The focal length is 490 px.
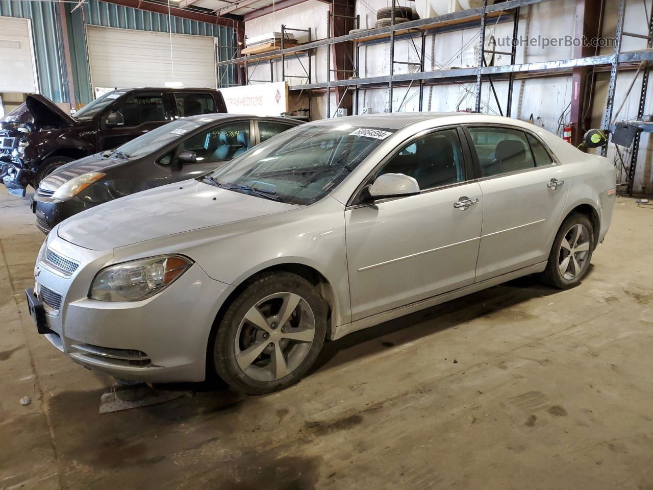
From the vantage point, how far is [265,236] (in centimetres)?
235

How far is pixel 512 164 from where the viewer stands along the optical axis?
3.38m

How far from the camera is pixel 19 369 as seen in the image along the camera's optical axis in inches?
111

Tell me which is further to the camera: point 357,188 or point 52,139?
point 52,139

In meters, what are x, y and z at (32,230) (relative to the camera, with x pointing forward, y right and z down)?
(6.19, -3.69, -0.18)

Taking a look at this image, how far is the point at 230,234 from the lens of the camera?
2.31m

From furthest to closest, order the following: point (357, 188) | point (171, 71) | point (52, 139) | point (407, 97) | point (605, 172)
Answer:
point (171, 71) → point (407, 97) → point (52, 139) → point (605, 172) → point (357, 188)

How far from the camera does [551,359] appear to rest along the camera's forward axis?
2.86m

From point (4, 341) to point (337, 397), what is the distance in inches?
88.4

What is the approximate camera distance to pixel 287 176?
9.80 feet

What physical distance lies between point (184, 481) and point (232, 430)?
1.12 ft

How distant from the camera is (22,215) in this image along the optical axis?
714 centimetres

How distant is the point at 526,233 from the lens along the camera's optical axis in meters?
3.38

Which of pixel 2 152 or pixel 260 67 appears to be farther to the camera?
pixel 260 67

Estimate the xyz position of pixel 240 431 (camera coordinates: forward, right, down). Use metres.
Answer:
(2.23, -0.39, 0.84)

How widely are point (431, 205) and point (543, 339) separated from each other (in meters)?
1.14

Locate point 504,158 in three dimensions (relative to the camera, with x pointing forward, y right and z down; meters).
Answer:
(3.36, 1.21, -0.59)

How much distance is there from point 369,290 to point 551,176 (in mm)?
1749

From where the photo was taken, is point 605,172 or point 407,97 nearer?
point 605,172

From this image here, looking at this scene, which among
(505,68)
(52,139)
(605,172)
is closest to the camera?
(605,172)

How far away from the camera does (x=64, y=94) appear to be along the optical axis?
1638 cm

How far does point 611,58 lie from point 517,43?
260cm

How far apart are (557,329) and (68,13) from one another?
59.9 ft
